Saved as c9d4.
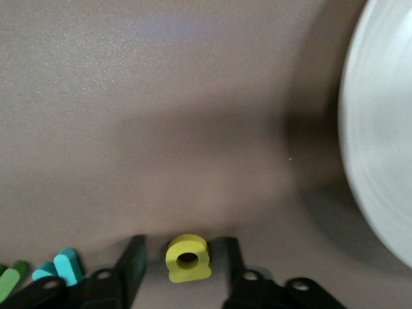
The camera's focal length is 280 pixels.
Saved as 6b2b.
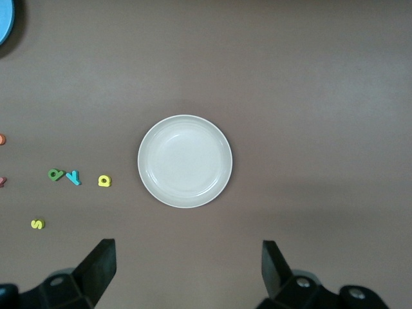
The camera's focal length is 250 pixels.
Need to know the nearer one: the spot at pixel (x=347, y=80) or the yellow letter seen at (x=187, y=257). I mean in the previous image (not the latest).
The spot at pixel (x=347, y=80).
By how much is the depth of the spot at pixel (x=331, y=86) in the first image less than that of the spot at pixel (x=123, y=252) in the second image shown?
43.2cm.
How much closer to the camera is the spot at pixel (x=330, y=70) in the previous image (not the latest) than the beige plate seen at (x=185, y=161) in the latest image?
40.2cm.
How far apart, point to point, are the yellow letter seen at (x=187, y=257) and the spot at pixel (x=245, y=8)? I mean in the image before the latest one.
13.5cm.
